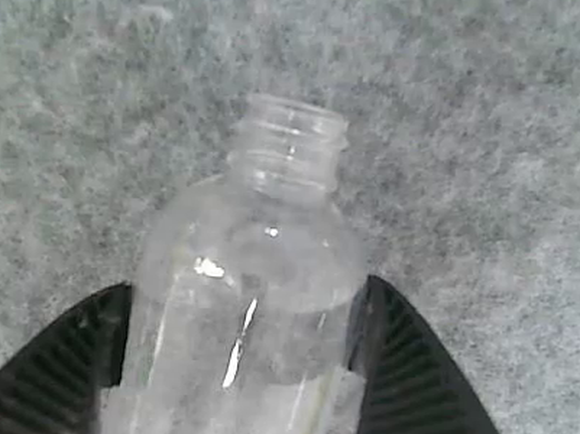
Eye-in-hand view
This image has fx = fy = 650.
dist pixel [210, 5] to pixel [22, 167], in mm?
55 millimetres
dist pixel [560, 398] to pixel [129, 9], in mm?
173 millimetres
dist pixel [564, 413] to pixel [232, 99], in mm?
148 millimetres
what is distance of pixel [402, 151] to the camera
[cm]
17.2 centimetres
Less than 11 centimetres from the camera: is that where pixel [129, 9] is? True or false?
False
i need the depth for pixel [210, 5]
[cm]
14.4 centimetres
